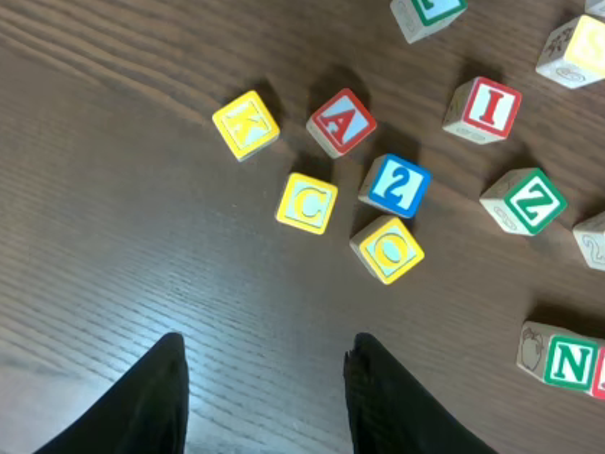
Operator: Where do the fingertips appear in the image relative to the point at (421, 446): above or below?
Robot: above
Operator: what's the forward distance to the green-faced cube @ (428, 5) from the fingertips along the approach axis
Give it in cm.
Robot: 22.7
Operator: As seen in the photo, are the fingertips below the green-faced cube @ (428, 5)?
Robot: yes
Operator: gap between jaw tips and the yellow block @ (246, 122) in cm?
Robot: 19.4
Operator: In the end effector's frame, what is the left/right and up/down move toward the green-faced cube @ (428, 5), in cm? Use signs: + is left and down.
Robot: [-9.8, -5.1]
